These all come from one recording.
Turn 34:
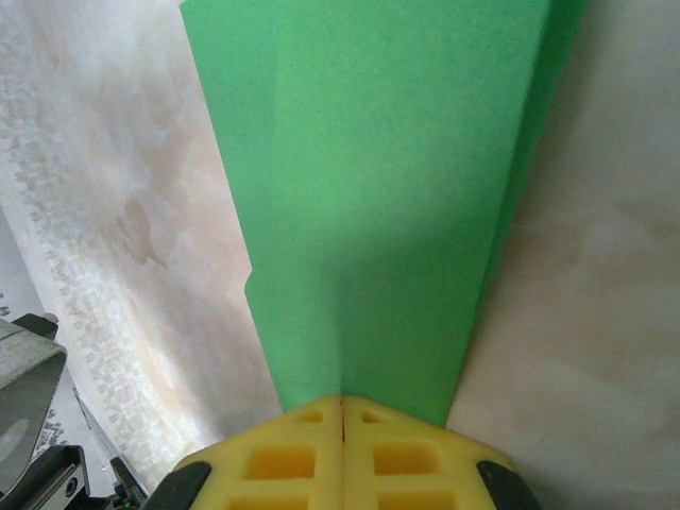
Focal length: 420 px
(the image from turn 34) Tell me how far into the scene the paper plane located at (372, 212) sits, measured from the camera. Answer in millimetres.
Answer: 67 millimetres
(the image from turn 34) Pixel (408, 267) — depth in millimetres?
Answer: 66 millimetres
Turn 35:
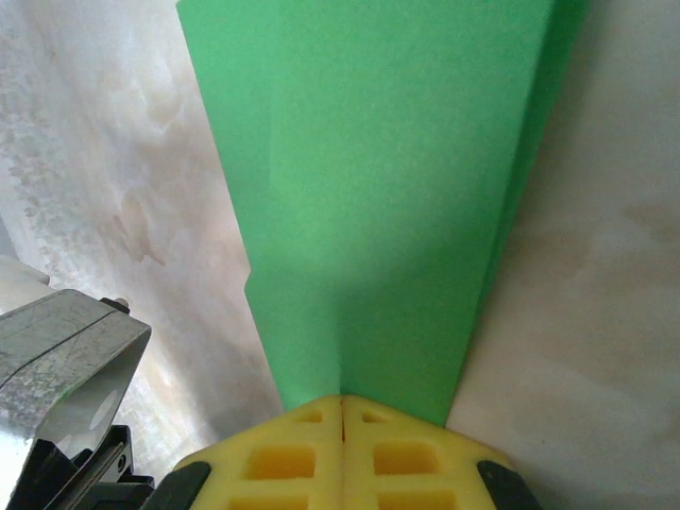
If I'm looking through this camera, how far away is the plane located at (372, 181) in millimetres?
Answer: 64 millimetres
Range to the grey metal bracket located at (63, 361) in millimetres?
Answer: 78 millimetres
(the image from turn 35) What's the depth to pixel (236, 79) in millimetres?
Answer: 79 millimetres
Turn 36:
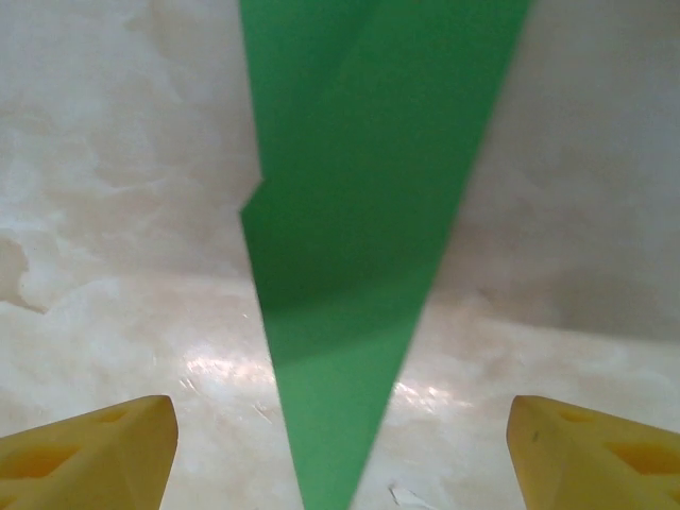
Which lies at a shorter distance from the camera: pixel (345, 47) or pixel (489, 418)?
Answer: pixel (345, 47)
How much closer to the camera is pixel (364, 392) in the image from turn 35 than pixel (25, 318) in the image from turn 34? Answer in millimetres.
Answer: 22 millimetres
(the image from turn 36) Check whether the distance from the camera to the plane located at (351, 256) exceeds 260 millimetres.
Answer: no
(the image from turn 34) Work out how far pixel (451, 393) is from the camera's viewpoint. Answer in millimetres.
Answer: 69 millimetres
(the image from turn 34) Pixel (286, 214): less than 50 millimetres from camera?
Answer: no
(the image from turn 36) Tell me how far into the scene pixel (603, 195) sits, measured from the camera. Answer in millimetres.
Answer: 105 millimetres
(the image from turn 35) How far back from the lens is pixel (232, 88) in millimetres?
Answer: 81 millimetres
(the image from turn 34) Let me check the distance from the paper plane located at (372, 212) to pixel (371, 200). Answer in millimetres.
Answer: 2 millimetres
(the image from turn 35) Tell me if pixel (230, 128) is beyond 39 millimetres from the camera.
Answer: yes
